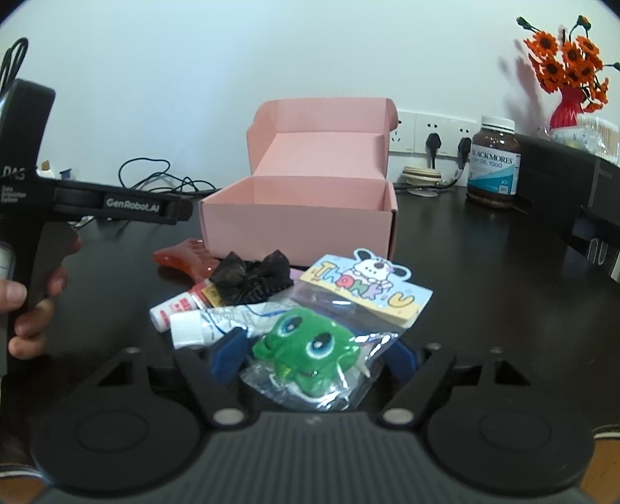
How far into the scene is the bagged green frog toy at pixel (x=310, y=349), counting from the camera? (Unit: millimetres) -> 117 mm
What's the depth to the pink box at pixel (x=298, y=221)? (Unit: millimetres) -> 233 mm
Looking at this photo, what's the depth of the spot at pixel (x=322, y=130)? (Unit: millimetres) -> 391 mm
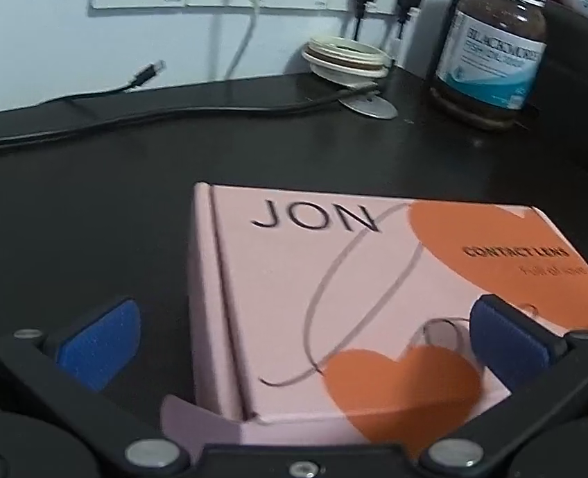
How far into the scene is the pink box at pixel (x=373, y=282), counting from the camera? (Unit: millimetres) -> 167 mm
What's the depth to the spot at pixel (x=431, y=50)? (Unit: millimetres) -> 659 mm
Looking at this photo, what's the depth of the black desk at pixel (x=26, y=178)? (Unit: millimetres) -> 280 mm
